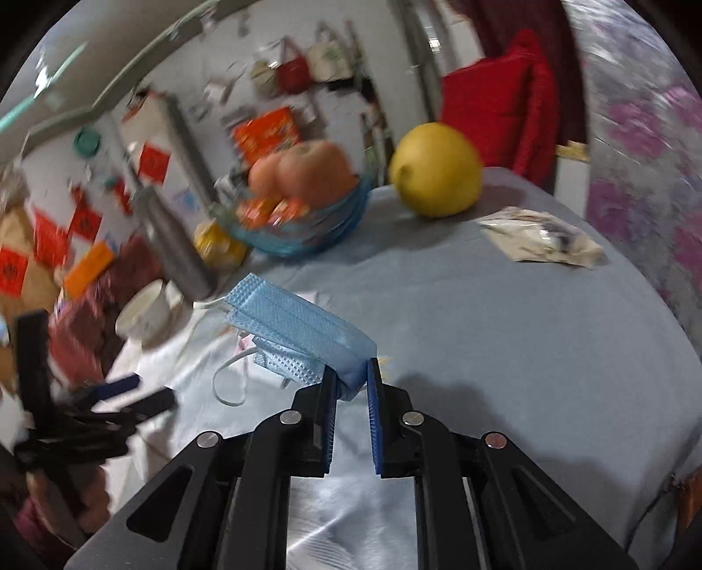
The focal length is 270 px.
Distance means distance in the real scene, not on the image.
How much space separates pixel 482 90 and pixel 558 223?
58.7cm

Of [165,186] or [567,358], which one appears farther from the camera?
[165,186]

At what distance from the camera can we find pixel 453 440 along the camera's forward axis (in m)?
0.062

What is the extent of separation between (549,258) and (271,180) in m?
0.324

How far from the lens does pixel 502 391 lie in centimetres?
14.4

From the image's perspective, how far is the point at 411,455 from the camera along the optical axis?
63mm

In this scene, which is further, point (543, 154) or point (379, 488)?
point (543, 154)

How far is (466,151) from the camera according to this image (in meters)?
0.278

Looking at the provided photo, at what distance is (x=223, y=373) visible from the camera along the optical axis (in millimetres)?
216

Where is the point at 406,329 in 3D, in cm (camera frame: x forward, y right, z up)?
(21.1, 4.2, -2.5)

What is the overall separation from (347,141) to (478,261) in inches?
81.18

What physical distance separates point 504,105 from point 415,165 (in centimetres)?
45.4

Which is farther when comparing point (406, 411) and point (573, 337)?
point (573, 337)

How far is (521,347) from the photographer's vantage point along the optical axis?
6.33 inches

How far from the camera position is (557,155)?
42.7 cm

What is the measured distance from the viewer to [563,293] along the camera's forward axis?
177 mm

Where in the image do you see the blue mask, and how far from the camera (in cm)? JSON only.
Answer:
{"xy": [299, 325], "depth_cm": 11.9}

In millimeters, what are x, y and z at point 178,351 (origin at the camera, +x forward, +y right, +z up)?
(267, -208, -63)
